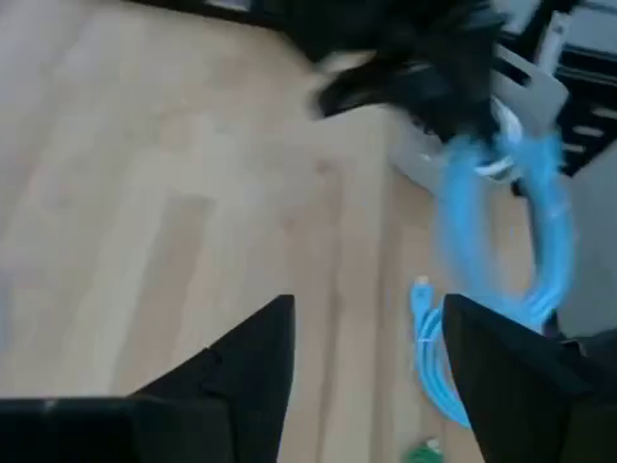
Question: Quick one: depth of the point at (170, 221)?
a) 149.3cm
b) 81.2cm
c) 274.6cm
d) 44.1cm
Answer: d

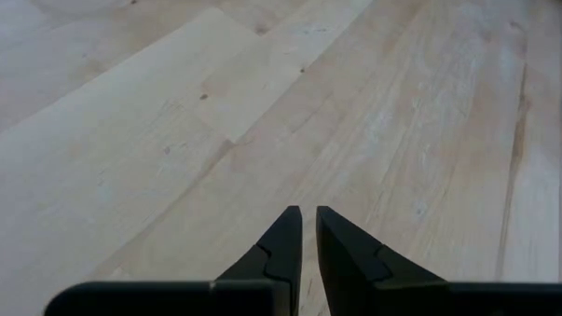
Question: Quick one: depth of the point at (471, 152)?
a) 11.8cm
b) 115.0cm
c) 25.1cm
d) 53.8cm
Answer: c

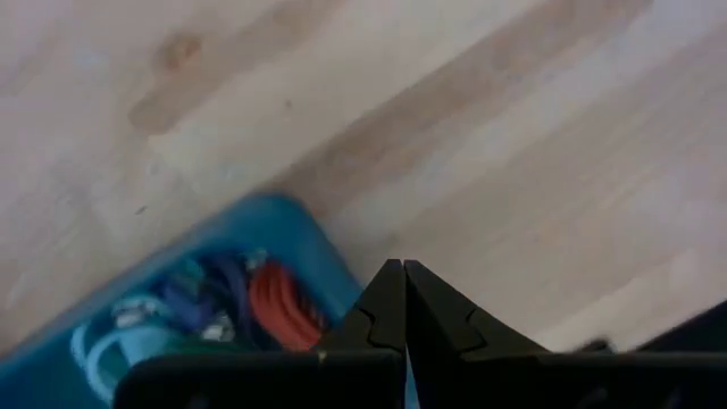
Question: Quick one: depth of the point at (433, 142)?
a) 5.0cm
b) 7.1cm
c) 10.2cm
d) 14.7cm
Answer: d

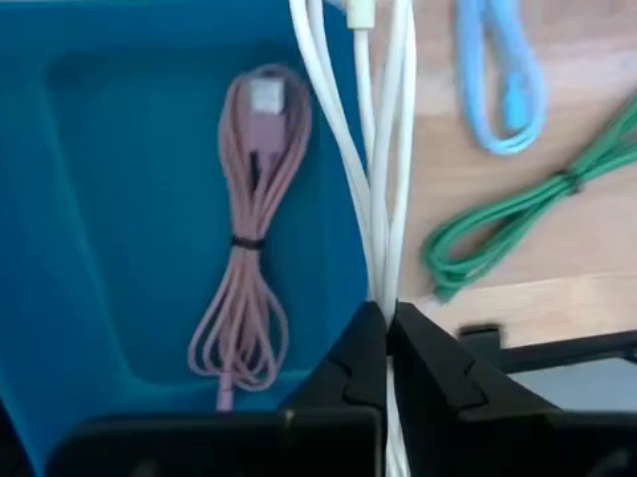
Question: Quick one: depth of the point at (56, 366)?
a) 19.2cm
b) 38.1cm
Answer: a

